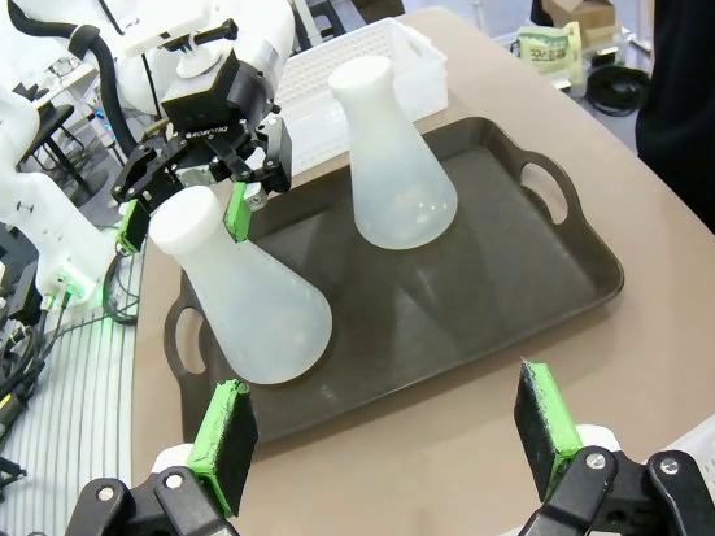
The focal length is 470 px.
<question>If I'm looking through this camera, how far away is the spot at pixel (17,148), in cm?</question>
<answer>About 64.9 cm</answer>
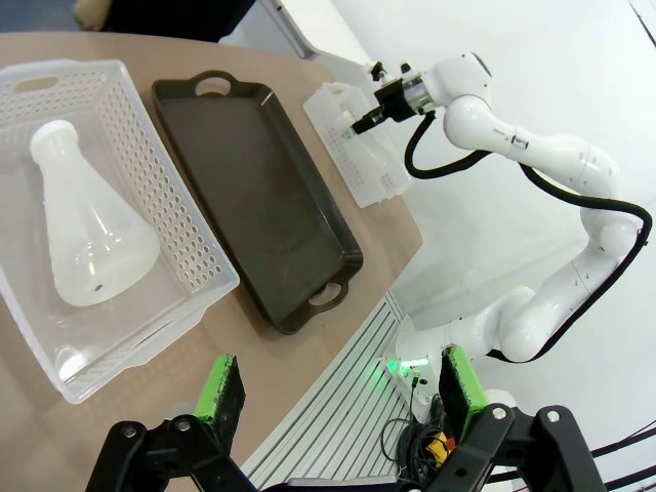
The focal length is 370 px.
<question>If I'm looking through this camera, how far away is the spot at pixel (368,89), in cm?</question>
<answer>About 160.0 cm</answer>
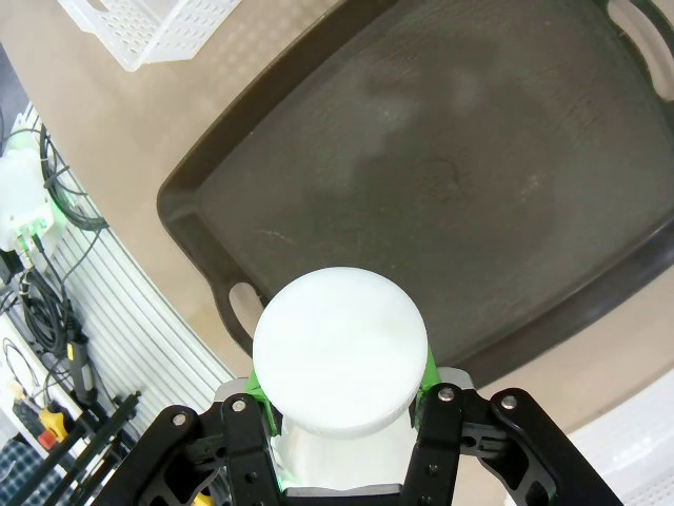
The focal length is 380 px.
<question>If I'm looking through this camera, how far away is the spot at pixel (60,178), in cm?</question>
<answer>About 50.6 cm</answer>
